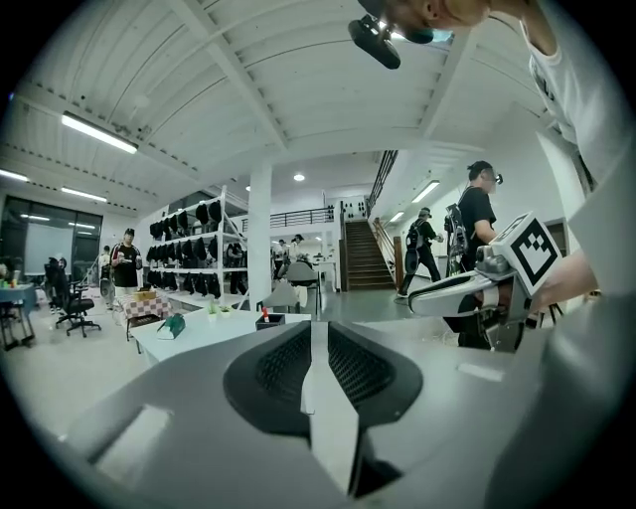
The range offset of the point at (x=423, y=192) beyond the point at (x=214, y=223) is 1.24 metres.
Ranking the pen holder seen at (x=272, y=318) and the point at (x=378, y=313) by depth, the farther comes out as the point at (x=378, y=313).
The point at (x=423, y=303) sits 0.15 metres from the camera.
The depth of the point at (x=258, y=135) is 1.73 metres.
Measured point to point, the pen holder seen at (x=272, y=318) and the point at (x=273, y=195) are 7.13 metres apart.
